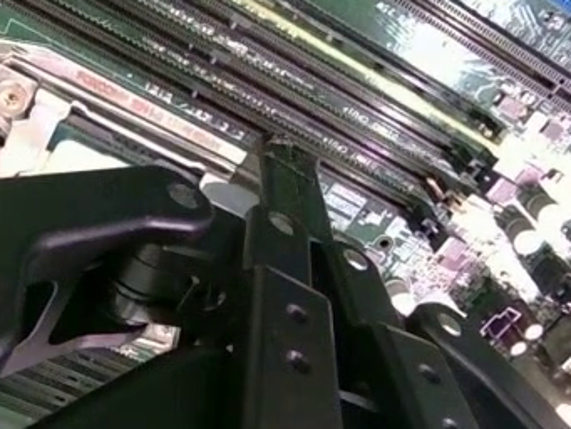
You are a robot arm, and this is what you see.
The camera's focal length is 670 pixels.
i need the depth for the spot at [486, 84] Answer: about 18.2 centimeters
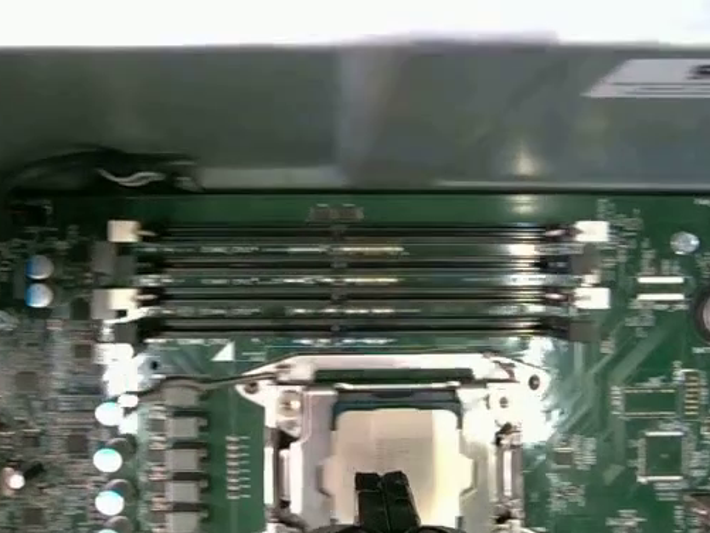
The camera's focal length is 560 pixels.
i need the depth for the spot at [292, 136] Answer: about 12.6 centimeters
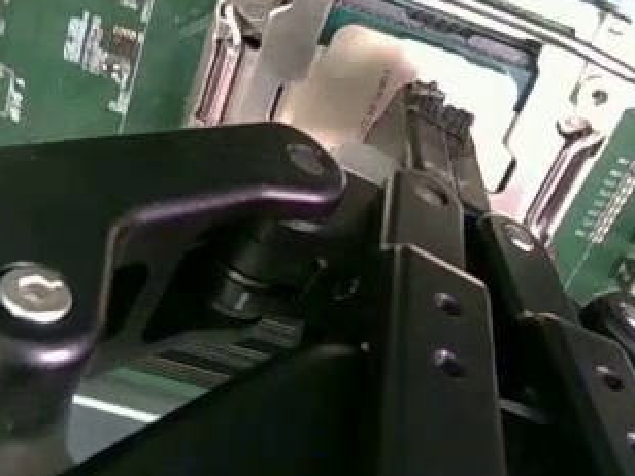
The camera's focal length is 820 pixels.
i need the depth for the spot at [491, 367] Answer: about 8.5 centimeters
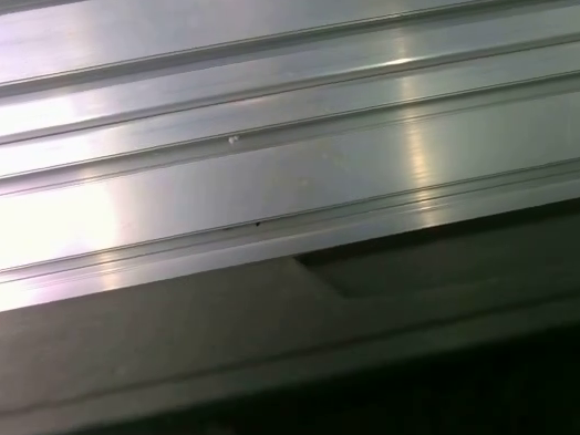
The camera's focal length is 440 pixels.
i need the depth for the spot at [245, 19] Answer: about 19.7 centimeters
